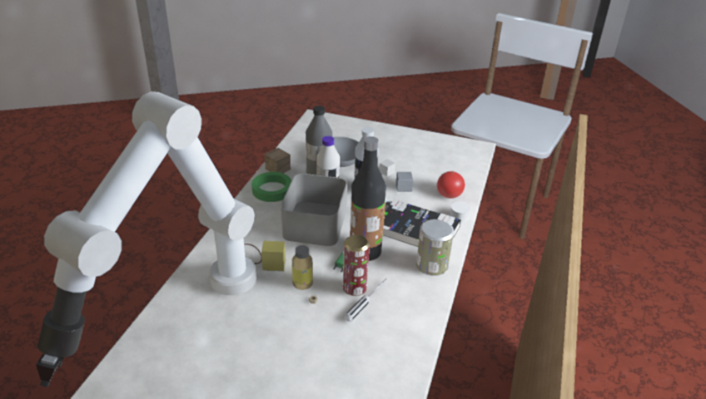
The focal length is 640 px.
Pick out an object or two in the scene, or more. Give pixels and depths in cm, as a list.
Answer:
- cap [460, 211]: 159.1 cm
- block [387, 167]: 174.7 cm
- bottle [302, 268]: 135.8 cm

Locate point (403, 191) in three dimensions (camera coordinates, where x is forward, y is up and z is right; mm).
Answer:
(1703, 21, 134)

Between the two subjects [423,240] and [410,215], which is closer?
[423,240]

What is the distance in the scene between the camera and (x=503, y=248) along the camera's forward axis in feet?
9.397

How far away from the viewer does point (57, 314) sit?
100.2 centimetres

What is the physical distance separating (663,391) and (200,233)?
1959 mm

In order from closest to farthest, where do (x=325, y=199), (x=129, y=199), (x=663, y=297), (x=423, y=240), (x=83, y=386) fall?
(x=129, y=199) → (x=83, y=386) → (x=423, y=240) → (x=325, y=199) → (x=663, y=297)

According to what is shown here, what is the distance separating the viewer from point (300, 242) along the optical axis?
152.3 centimetres

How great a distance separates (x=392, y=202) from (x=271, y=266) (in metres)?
0.371

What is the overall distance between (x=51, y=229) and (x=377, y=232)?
0.694 metres

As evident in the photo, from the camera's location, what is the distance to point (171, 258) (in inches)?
108.20

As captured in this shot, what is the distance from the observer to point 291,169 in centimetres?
177.9

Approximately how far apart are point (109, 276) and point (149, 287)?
7.41 inches

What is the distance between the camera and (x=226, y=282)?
1.356 meters

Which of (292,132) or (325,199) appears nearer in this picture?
(325,199)

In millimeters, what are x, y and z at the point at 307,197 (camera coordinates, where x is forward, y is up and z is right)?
(1642, 5, -116)

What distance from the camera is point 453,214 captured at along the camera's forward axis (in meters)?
1.602

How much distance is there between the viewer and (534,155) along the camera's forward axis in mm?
2673
